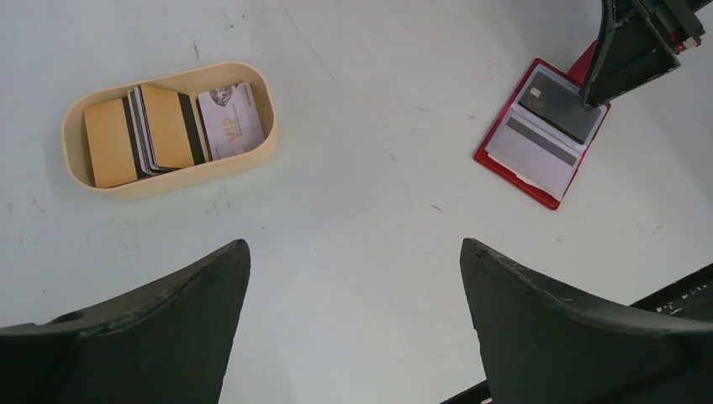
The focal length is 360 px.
In the real world, how wide is the card holder at x=533, y=147?
(a) 101 millimetres
(b) 66 millimetres
a
What depth does the camera see the tan tray at x=192, y=82 at?
(a) 359 millimetres
(b) 702 millimetres
a
What's the end-to-end length of the dark credit card at x=548, y=98?
(a) 86 millimetres
(b) 49 millimetres
(c) 150 millimetres
(d) 261 millimetres
a
